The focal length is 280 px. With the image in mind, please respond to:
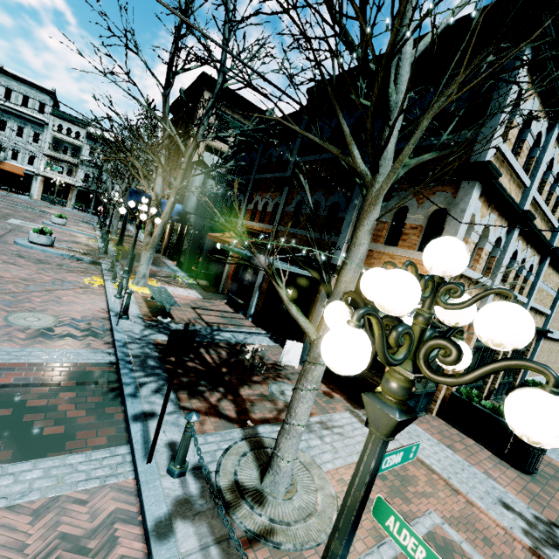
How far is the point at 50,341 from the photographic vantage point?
6.25 metres

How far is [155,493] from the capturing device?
3463mm

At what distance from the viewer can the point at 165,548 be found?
292cm

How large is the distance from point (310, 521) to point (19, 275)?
452 inches

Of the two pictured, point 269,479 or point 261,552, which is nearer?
point 261,552

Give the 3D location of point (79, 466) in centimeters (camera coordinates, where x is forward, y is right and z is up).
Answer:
(365, -262, -245)

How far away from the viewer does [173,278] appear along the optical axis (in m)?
15.8

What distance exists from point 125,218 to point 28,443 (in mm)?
19291

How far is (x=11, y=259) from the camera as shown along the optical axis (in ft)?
35.8

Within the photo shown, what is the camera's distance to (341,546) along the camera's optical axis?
184 cm

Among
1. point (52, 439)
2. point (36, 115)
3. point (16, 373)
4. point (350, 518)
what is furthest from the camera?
point (36, 115)

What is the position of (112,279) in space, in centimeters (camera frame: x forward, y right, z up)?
(1145, -685, -2)

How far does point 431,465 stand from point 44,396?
7383mm

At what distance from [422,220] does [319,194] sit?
423cm

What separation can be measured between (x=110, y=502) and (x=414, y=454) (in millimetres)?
3515

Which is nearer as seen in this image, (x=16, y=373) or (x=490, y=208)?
(x=16, y=373)

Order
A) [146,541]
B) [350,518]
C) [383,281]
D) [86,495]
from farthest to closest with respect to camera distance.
[86,495]
[146,541]
[350,518]
[383,281]

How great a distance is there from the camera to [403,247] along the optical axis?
707cm

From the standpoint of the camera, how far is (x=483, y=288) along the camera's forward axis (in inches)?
310

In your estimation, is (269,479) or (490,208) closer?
(269,479)

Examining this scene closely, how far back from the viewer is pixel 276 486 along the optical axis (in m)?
3.95

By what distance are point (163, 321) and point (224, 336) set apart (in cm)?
201

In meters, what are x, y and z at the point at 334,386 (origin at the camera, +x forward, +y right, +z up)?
(8.16, 1.59, -3.13)
